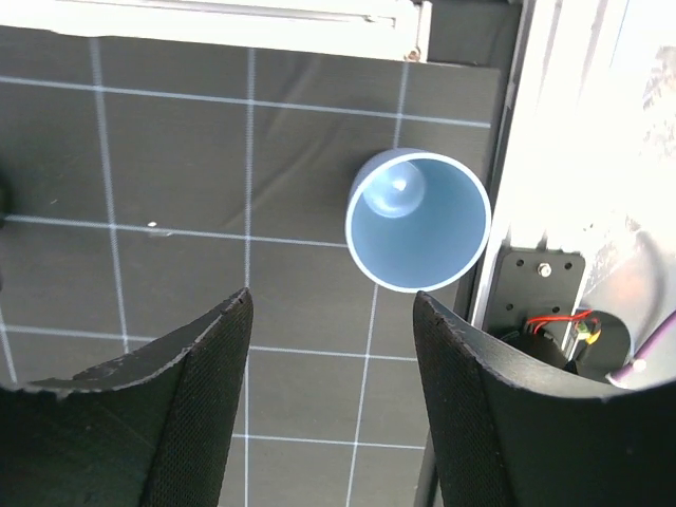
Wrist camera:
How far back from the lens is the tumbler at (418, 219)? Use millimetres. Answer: The depth is 312 mm.
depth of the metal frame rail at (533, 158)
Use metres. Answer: About 0.312 m from the camera.
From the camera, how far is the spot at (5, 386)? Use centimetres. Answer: 38.7 cm or so.
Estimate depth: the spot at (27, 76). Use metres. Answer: Around 0.295 m.
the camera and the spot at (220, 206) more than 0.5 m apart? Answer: no
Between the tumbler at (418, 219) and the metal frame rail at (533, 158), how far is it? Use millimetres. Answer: The distance is about 99 mm.
